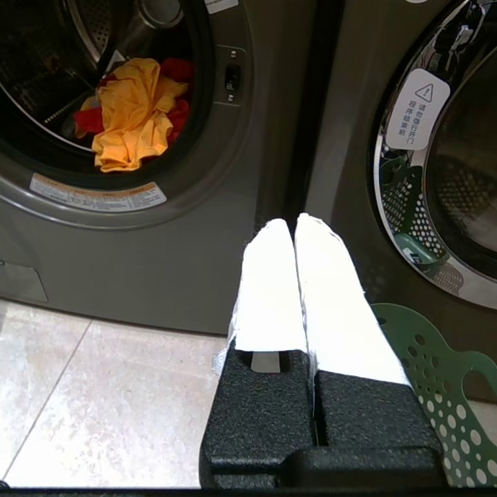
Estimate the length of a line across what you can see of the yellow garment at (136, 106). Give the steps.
Physical size ≈ 20.0 cm
Edge pixels: (116, 170), (152, 60)
Size in pixels = √((152 - 116)² + (170 - 60)²) = 116 px
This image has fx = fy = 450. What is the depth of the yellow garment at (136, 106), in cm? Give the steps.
Depth = focal length × physical size / size in pixels = 450 × 20.0 / 116 = 77.6 cm
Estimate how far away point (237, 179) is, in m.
0.687
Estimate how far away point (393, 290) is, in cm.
74.2
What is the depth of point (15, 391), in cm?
85.7
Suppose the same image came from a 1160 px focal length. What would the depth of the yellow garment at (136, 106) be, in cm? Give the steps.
Depth = focal length × physical size / size in pixels = 1160 × 20.0 / 116 = 200.0 cm
